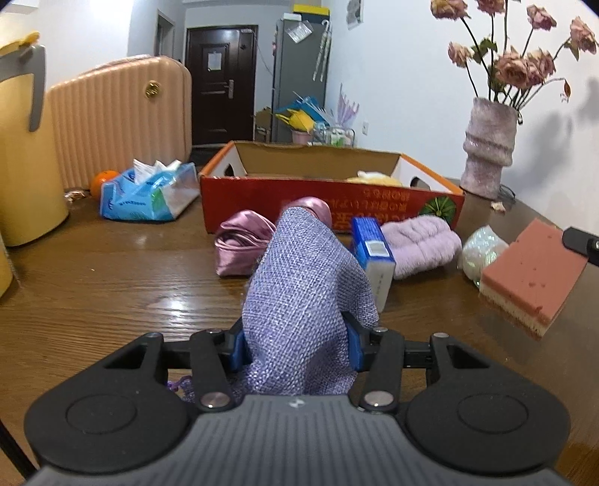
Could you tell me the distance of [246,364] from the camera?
10.4 centimetres

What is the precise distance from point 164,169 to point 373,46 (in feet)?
5.800

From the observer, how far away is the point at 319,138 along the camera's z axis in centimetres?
203.3

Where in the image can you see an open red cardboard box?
(330, 202)

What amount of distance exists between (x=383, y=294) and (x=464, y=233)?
0.842 feet

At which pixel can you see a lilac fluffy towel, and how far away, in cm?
(423, 243), 25.4 cm

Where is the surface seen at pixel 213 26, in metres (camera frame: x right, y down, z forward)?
(-1.294, -3.435, 3.132)

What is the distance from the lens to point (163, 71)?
0.341 metres

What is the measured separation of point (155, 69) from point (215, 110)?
4.219m

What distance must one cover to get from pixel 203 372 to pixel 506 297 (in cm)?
18.7

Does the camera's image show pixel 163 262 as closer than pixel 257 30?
Yes

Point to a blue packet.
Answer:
(372,250)

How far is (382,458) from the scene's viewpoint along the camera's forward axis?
0.130ft

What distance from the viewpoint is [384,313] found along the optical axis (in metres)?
0.218

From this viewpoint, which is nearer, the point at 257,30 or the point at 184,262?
the point at 184,262

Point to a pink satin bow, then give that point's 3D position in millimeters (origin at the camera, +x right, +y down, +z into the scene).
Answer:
(243,243), at (-48, -6, 244)

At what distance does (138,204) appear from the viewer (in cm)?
31.5

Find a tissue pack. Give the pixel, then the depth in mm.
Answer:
[149, 194], 322 mm

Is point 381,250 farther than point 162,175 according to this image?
No

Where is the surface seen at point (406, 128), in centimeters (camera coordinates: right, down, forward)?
(54.3, -61.3, 124.5)

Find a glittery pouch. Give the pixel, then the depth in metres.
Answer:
[483, 252], 0.234 metres

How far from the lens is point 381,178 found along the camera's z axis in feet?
1.184

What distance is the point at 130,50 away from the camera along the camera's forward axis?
1.701 m
